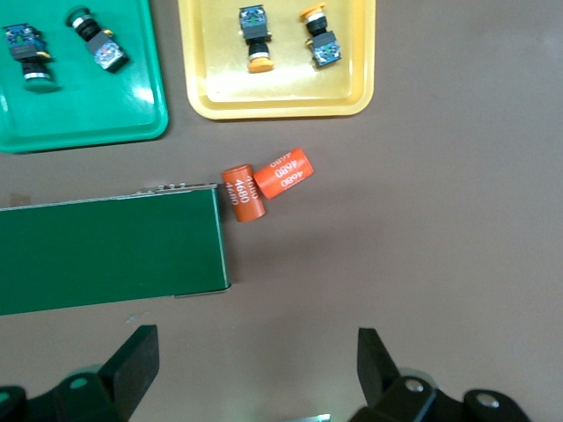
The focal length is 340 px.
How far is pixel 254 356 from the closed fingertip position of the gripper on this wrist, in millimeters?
489

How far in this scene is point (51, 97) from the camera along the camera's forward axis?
48.5 cm

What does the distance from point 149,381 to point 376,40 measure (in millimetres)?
522

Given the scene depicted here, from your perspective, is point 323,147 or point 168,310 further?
point 168,310

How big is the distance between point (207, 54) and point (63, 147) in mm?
254

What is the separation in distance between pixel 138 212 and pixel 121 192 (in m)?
0.087

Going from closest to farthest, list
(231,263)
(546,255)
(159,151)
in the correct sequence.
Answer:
(159,151)
(231,263)
(546,255)

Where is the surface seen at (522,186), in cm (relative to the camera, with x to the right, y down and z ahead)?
(40.6, -4.4, 57.2)

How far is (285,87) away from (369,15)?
0.151 m

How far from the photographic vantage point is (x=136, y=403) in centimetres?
12.8

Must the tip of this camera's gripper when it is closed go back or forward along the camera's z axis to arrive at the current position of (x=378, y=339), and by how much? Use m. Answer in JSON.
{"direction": "back", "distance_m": 0.030}

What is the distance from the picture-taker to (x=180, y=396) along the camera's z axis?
61.7cm

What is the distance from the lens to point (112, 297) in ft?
1.592

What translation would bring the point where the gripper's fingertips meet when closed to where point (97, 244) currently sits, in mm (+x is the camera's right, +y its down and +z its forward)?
(-247, -15, 304)

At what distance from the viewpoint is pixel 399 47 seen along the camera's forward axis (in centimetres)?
50.6

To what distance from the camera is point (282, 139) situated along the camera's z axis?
525mm

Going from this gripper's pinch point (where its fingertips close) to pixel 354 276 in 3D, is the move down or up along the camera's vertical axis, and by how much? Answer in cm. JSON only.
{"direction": "down", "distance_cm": 5.1}

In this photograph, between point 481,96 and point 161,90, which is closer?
point 161,90

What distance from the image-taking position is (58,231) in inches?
18.07

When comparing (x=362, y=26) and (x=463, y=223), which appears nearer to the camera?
(x=362, y=26)

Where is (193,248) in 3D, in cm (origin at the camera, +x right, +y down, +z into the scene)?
(-12.7, 5.1, 48.3)

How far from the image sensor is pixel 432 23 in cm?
50.1

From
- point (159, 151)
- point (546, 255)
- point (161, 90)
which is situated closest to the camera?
point (161, 90)

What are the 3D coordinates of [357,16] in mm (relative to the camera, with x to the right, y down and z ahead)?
(106, -282, 484)

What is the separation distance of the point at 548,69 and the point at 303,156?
0.412 metres

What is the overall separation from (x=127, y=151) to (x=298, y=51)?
0.296 metres

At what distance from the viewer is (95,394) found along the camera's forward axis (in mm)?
102
